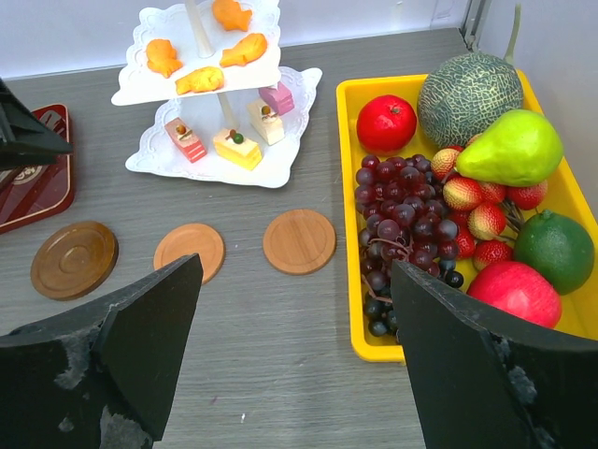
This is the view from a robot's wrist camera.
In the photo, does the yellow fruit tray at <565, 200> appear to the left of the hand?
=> no
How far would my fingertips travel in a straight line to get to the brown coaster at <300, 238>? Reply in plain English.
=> I'd put it at 0.298 m.
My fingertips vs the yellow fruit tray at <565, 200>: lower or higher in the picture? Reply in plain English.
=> In the picture, the fingertips appear lower than the yellow fruit tray at <565, 200>.
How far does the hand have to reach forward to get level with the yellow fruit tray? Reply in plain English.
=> Approx. 0.182 m.
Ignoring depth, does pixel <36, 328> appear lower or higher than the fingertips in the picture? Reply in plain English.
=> Pixel <36, 328> is lower in the picture.
